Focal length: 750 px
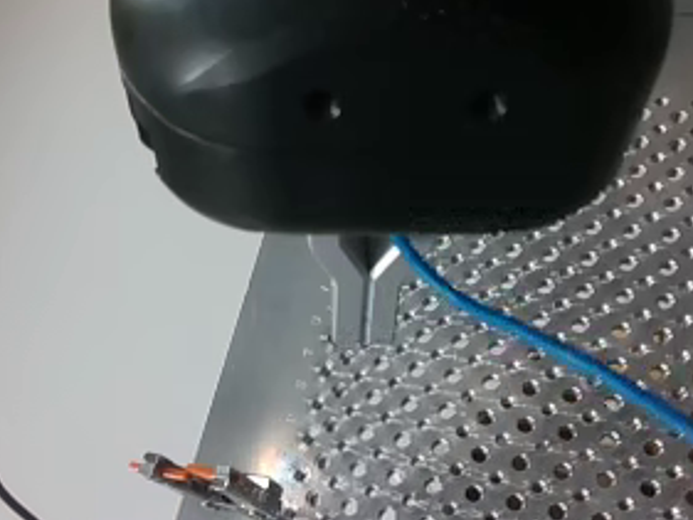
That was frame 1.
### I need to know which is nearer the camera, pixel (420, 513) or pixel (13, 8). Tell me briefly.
Pixel (420, 513) is closer to the camera.

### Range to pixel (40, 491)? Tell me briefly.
It's roughly 1.098 m from the lens.

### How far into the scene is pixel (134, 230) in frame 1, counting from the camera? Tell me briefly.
1.287 m, roughly.

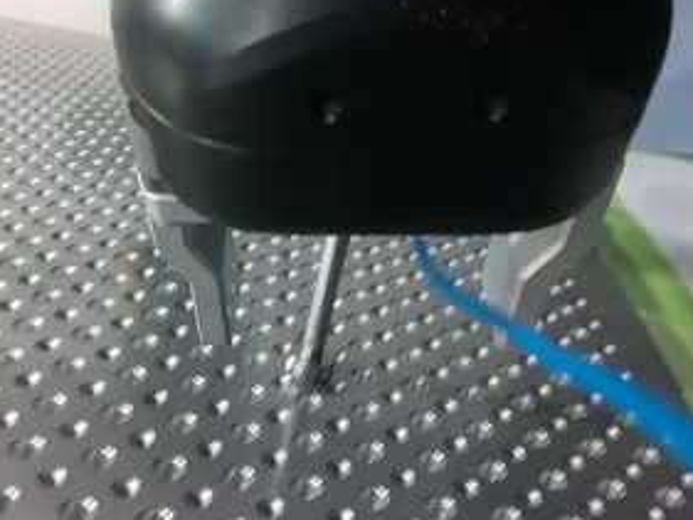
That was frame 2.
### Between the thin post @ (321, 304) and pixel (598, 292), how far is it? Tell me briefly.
Straight line: 0.184 m.

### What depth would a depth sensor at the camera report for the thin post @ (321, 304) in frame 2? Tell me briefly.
About 0.255 m.

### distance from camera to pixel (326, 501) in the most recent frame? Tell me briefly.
Depth: 0.212 m.

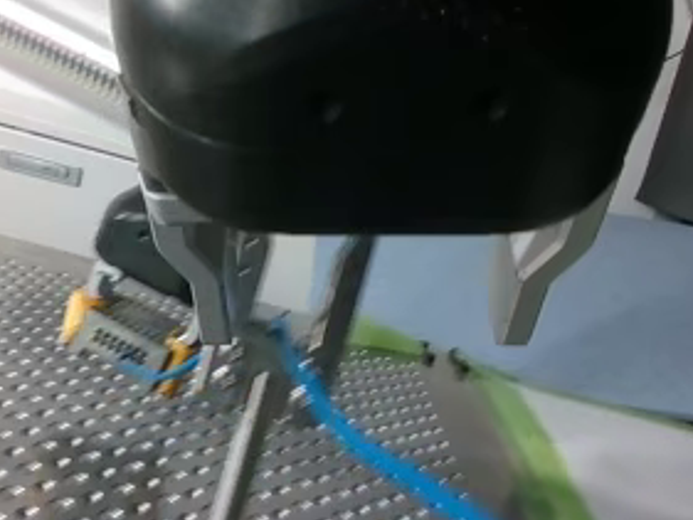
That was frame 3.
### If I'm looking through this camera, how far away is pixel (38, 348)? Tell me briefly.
It's roughly 0.426 m from the lens.

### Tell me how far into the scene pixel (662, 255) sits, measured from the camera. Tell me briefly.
Pixel (662, 255) sits about 1.019 m away.

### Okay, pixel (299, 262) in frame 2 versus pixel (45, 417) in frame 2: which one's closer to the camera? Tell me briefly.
Going with pixel (45, 417) in frame 2.

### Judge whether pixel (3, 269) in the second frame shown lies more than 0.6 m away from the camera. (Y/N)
N.

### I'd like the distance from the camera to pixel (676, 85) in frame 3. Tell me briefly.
It's about 1.255 m away.

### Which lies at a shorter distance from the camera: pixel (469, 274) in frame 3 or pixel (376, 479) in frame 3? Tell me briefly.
Going with pixel (376, 479) in frame 3.

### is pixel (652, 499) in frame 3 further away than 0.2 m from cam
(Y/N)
Y.

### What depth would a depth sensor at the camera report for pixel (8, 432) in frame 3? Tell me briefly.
0.332 m, roughly.

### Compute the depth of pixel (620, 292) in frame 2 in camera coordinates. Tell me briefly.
0.387 m.

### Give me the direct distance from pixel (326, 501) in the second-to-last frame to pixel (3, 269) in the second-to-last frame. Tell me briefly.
It comes to 0.161 m.

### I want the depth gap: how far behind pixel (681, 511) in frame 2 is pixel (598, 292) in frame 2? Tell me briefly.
About 0.138 m.

